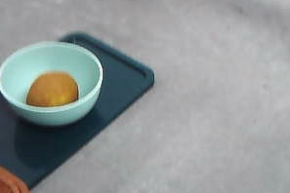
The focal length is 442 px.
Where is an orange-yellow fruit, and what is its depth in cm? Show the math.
Position in the image: (53, 89)
Opposite edges: (29, 89), (78, 89)
Apparent size = 78 - 29 = 49 px
True size ≈ 5.7 cm
Distance = focal length · true size / apparent size = 442 · 5.7 / 49 = 51.4 cm
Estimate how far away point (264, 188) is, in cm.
52.1
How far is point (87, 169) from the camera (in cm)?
51.6
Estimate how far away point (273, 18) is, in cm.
77.7
